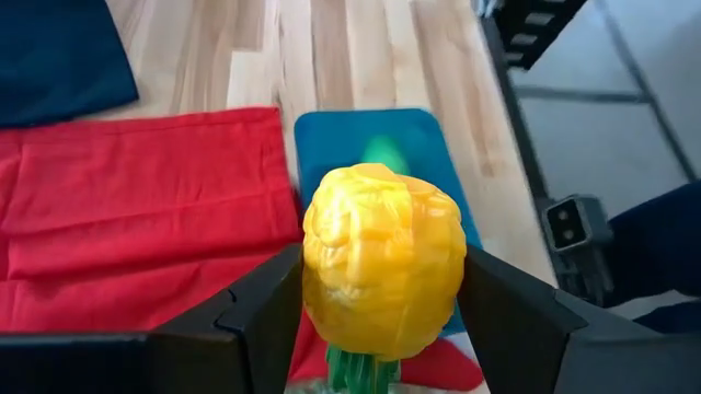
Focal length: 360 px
Question: Tell me the distance from the viewpoint to the spot at pixel (x=655, y=130).
Answer: 5.8 feet.

Question: Is the spot at pixel (x=193, y=32) nearer the camera than the spot at pixel (x=263, y=201), or is it the reverse?
Answer: The spot at pixel (x=263, y=201).

Question: What's the depth to the spot at pixel (x=581, y=189)?
Answer: 5.0 feet.

Question: the spot at pixel (x=526, y=108) vs the spot at pixel (x=607, y=18), which is further away
Answer: The spot at pixel (x=607, y=18).

Question: Range to the spot at pixel (x=128, y=312)?
Answer: 0.9 feet.

Question: How far is the spot at pixel (x=581, y=189) away from the spot at pixel (x=526, y=108)?
Answer: 1.5 feet.

